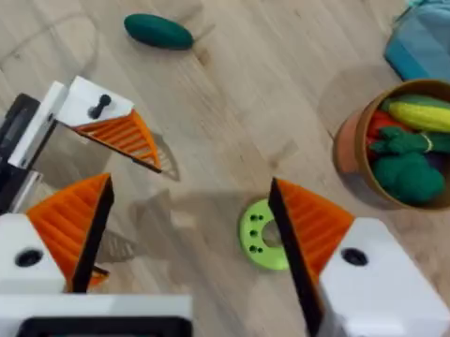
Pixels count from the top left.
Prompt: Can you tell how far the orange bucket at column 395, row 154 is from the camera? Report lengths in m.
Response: 0.37

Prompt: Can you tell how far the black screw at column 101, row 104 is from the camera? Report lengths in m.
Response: 0.27

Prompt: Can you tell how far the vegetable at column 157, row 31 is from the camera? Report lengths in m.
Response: 0.43

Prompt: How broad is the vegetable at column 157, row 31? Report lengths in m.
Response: 0.04

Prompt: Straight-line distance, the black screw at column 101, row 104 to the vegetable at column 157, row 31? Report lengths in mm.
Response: 201

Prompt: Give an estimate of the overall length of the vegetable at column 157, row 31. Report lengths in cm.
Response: 9

